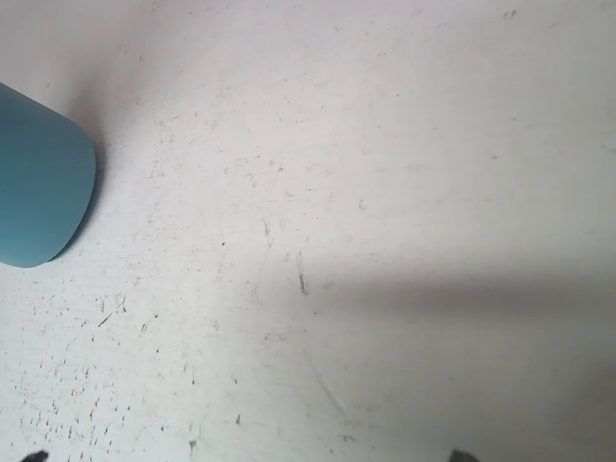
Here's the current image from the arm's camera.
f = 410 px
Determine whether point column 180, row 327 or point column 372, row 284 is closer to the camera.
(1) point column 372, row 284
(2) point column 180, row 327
(1)
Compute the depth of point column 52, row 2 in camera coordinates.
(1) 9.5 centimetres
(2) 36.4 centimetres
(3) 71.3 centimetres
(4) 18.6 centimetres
(2)
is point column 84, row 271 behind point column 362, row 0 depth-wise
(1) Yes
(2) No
(1)
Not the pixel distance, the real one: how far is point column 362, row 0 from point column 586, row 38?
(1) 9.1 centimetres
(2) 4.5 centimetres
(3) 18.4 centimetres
(1)
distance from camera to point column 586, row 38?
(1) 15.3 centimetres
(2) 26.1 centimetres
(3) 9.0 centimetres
(1)
